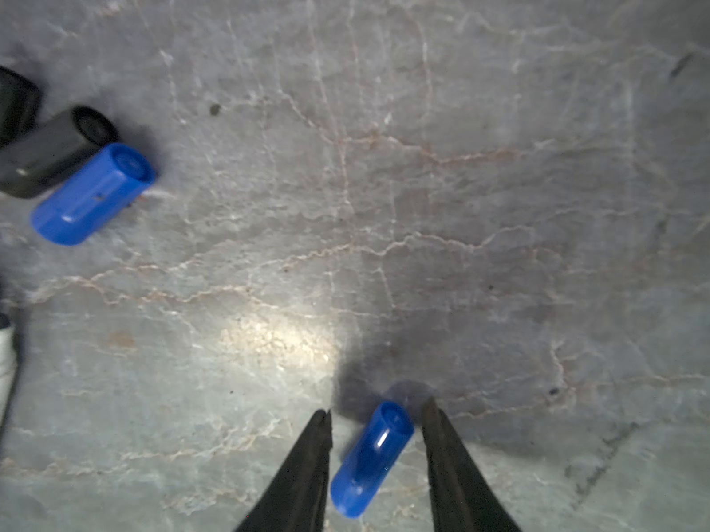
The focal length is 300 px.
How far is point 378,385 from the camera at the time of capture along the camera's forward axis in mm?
100

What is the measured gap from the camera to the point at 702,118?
65 millimetres

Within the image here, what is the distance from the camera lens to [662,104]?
6.6 centimetres

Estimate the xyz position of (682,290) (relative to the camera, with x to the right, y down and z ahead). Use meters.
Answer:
(0.089, 0.006, 0.074)

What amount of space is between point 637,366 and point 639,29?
8.3 cm

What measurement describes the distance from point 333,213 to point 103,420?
0.402 feet

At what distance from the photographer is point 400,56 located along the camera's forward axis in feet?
0.248

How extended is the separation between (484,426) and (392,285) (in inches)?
2.10

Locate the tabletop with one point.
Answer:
[546, 231]

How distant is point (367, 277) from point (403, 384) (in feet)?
0.117

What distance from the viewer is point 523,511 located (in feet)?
0.328

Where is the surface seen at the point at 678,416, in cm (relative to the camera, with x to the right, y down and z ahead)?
(9.6, 4.2, 8.2)

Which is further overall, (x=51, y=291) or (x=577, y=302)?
(x=51, y=291)

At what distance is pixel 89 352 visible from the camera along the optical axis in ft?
0.396

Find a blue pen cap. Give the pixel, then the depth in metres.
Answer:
[371, 460], 0.094 metres

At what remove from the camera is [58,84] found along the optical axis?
98 mm

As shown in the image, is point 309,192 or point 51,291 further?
point 51,291

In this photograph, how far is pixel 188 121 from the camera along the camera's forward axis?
9.2 centimetres
